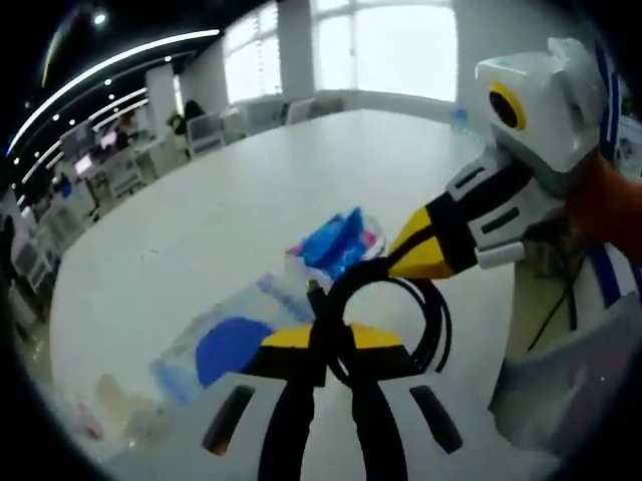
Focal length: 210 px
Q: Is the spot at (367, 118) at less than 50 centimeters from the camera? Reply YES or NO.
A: NO.
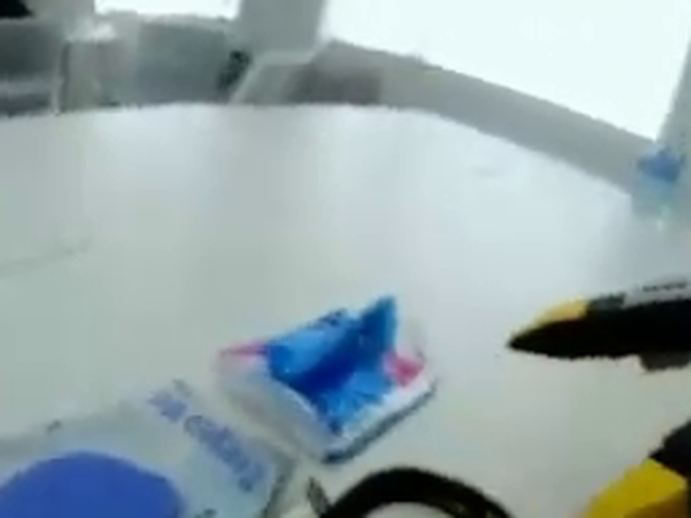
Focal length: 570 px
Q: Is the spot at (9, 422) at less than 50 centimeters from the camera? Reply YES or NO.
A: YES.
